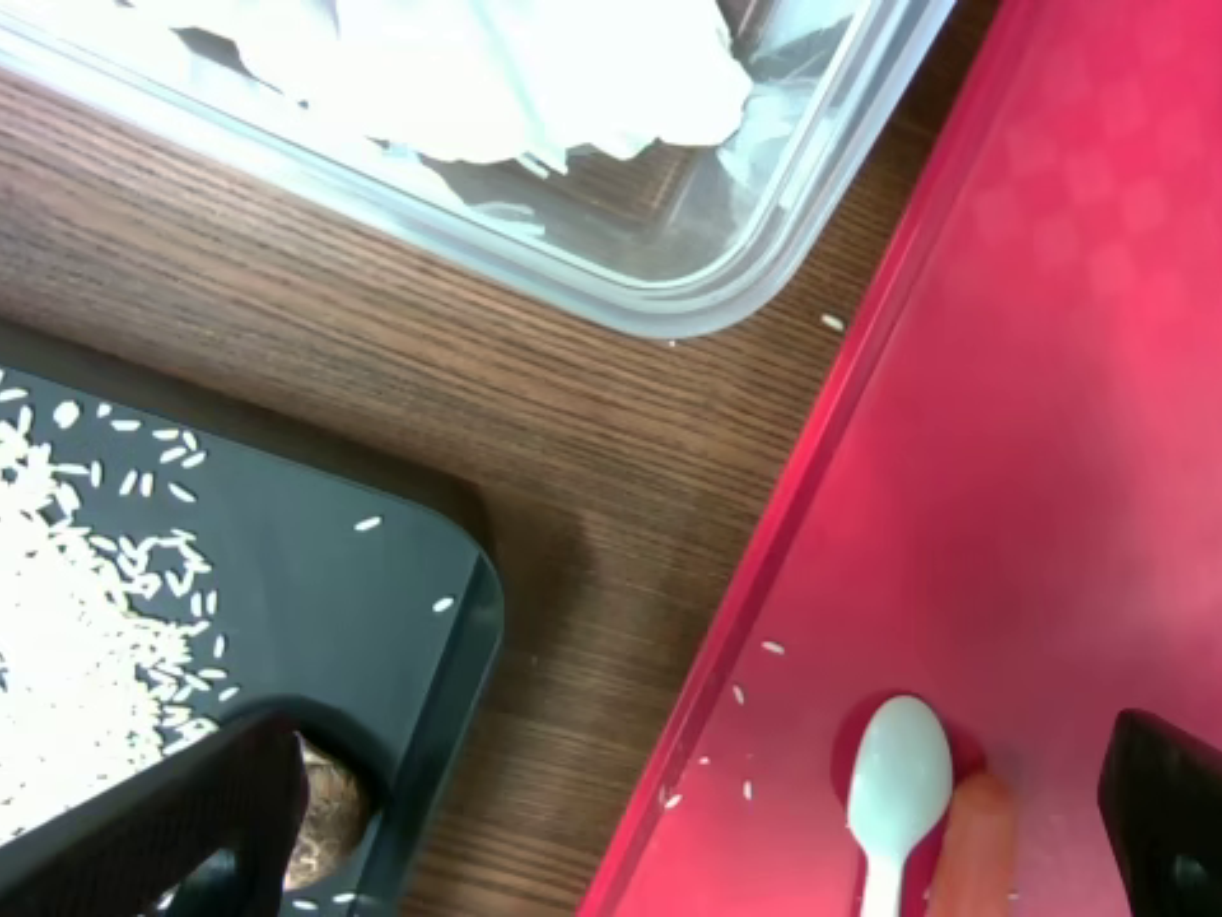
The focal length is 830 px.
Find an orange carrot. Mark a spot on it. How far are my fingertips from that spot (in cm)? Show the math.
Where the fingertips would meet: pixel (701, 753), depth ~ 9.5 cm
Orange carrot: pixel (978, 841), depth ~ 25.5 cm
Forward = object depth - fingertip depth = 25.5 - 9.5 = 16.0 cm
Right of the fingertips ~ 8.5 cm
Down from the fingertips ~ 8.4 cm
Straight-line distance = sqrt(forward**2 + right**2 + down**2) = sqrt(16.0**2 + 8.5**2 + 8.4**2) = 20.0 cm
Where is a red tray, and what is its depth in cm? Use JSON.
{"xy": [1116, 459], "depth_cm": 23.2}
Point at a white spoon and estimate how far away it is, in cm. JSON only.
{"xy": [894, 796], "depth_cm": 24.7}
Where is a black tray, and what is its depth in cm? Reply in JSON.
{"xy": [416, 599], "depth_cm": 21.7}
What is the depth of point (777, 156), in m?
0.114
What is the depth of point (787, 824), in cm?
25.4
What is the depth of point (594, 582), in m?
0.225
